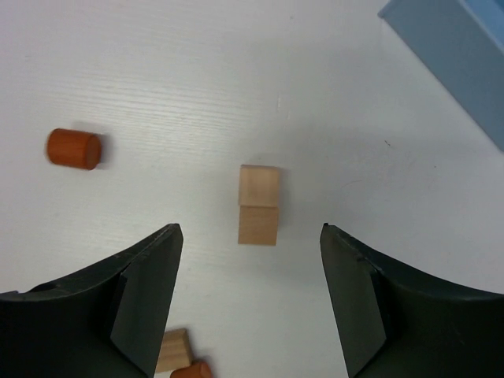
<question>teleop check: sideways distance from claw to the light blue rectangular box @ (453,55)? Measure in mm. A rough figure will do.</question>
<answer>144 right</answer>
<question>The short red-orange wooden cylinder @ (73,148) — left of the gripper or not? (Y/N)</question>
<answer>Y.</answer>
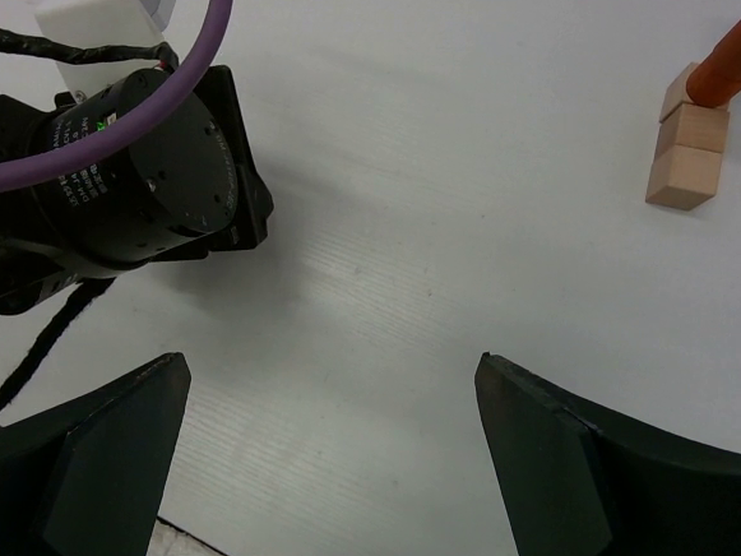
<question>teleop check: sideways distance from claw to the wood block tower @ (689,144)? Measure in mm. A rough figure will do.</question>
<answer>232 right</answer>
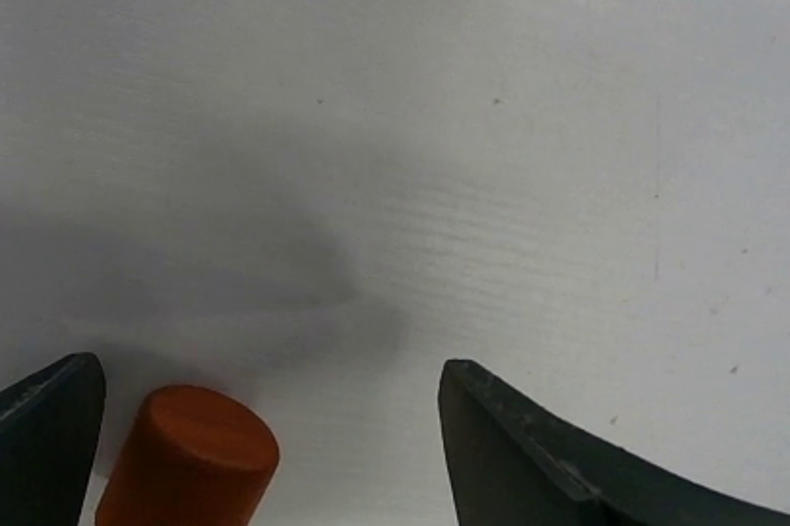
<question>teleop check: sideways distance from claw to the reddish round-topped cylinder @ (186,484)? Measure in mm. A rough figure will do.</question>
<answer>15 left</answer>
